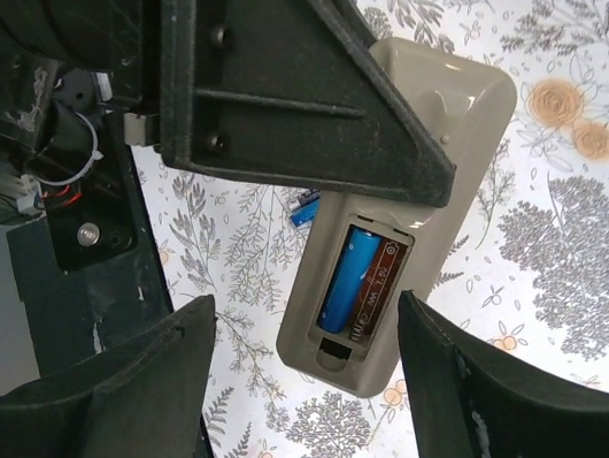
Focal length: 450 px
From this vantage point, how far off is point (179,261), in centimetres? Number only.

36.4

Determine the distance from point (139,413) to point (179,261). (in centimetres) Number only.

29.0

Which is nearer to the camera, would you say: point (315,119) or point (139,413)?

point (139,413)

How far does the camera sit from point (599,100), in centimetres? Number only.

34.2

